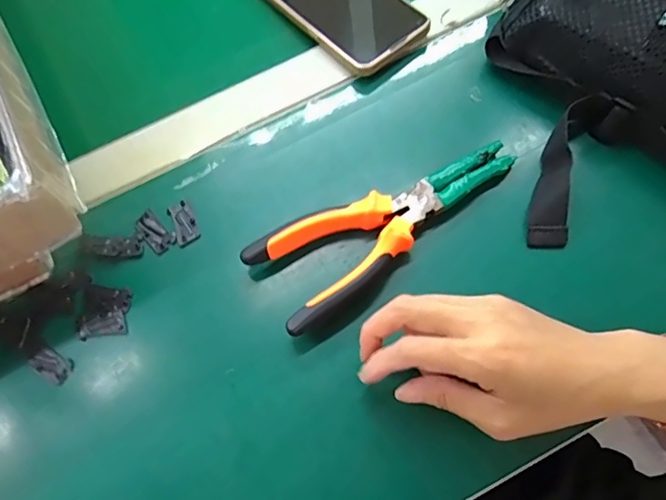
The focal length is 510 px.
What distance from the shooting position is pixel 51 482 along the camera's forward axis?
11.89 inches

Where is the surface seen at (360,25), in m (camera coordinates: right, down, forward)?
(0.038, -0.313, 0.759)

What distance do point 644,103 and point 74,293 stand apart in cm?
40.6

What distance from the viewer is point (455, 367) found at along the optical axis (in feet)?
0.858

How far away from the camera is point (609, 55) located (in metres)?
0.358

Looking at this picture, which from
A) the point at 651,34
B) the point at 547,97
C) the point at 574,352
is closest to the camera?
the point at 574,352

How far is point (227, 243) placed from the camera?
36.3cm

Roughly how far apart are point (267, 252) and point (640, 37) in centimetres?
28.0

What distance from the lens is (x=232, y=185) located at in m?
0.381

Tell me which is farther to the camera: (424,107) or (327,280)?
(424,107)

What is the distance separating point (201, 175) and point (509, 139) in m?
0.232

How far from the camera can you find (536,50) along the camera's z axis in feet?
1.289

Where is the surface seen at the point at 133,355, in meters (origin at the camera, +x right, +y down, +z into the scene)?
(-0.133, 0.071, 0.331)

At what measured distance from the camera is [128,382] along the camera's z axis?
323 mm

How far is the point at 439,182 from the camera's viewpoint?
0.359 meters

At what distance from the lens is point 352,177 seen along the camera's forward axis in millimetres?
386

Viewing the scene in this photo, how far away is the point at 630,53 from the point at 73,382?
42.6 centimetres

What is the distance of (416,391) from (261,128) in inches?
9.11

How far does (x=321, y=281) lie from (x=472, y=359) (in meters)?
0.125

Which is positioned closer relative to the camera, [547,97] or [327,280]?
[327,280]

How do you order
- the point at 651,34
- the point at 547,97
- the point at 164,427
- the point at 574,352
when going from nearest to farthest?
the point at 574,352
the point at 164,427
the point at 651,34
the point at 547,97

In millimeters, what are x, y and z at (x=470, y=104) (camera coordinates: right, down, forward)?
(104, -109, 404)

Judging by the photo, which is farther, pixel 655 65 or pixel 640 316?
pixel 640 316
